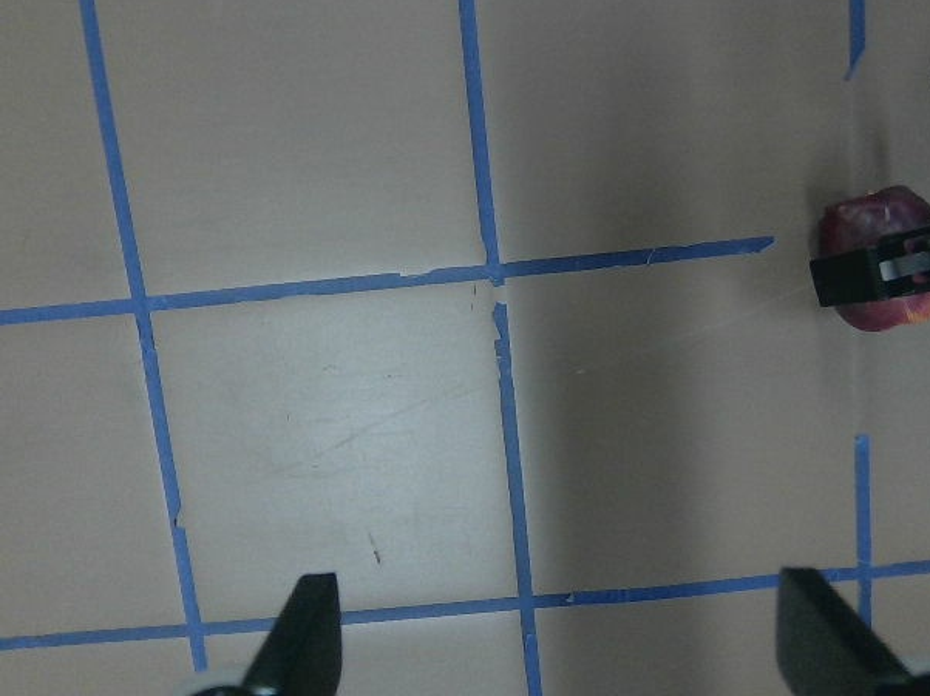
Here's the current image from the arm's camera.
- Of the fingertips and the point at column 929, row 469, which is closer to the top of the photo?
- the point at column 929, row 469
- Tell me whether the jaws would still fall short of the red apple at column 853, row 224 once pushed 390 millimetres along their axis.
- no
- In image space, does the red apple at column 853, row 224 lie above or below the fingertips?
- above
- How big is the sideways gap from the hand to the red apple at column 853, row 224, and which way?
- right by 19.4 centimetres
